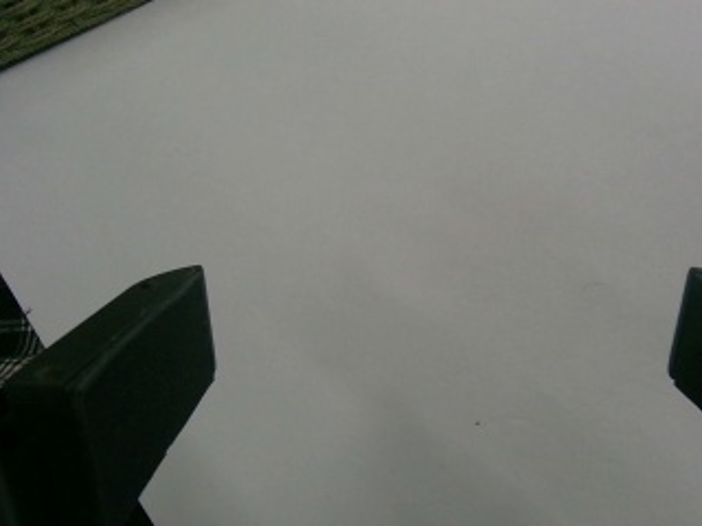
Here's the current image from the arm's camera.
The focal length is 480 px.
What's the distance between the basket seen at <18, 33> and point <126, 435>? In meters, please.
I get 0.408 meters.
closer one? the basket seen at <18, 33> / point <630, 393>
Point <630, 393> is closer to the camera.
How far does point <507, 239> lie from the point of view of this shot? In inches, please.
Estimated at 8.7 inches.
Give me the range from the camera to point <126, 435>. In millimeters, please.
68 millimeters from the camera.
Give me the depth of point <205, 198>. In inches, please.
The camera is 10.6 inches from point <205, 198>.
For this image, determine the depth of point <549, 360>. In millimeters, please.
187 millimeters, roughly.
